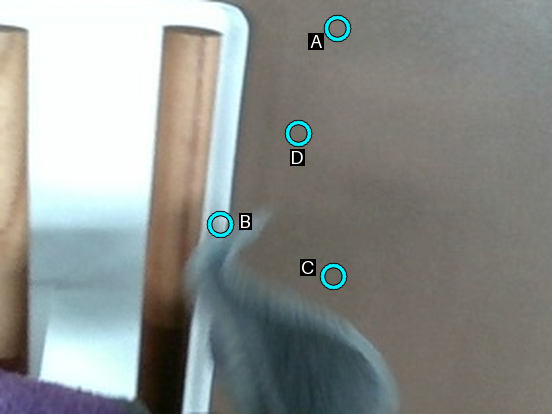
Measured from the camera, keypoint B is 30 cm away.
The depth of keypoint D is 30 cm.
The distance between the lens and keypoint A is 29 cm.
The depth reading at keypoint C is 33 cm.
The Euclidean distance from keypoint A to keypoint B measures 9 cm.
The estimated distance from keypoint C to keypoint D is 7 cm.
